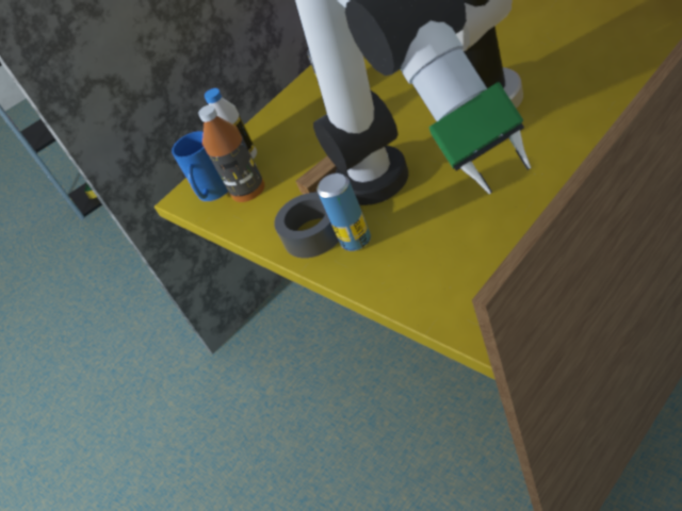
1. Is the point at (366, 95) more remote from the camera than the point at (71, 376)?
nope
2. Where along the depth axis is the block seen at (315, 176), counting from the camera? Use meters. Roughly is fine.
1.4 m
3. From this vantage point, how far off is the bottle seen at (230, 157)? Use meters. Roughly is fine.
1.4 m
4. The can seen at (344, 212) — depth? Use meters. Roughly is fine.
1.2 m
